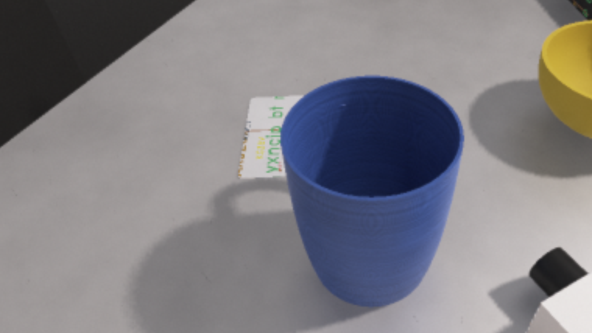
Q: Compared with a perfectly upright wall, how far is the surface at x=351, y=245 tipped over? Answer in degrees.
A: 2 deg
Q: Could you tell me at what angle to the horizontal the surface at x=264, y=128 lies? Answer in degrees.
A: 0 deg
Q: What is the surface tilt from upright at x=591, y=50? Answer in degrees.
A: 20 deg
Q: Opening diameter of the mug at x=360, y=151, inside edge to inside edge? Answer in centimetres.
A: 7.7 centimeters
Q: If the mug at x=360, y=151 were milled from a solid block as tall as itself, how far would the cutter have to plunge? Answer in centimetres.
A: 9.3 centimeters
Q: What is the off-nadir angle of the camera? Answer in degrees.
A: 44 deg
